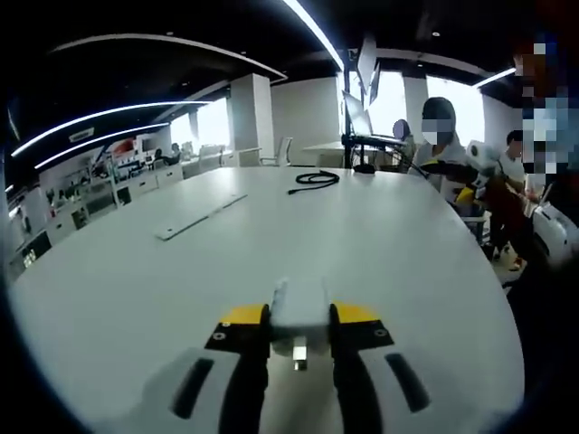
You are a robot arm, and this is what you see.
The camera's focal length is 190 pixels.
(1) Of point 387,202 and point 367,246, which has the smaller depth? Reply in plain English.
Solution: That would be point 367,246.
(2) Point 251,149 or point 194,243, which one's closer? Reply in plain English.
Solution: Pretty sure it's point 194,243.
(3) Please report the distance between the lens and point 179,133. Report lengths in feet. Reply in plain English.
Solution: It's 18.3 ft away.
(4) Please verify whether the lens is less than 20 ft from point 391,87.
Solution: Yes
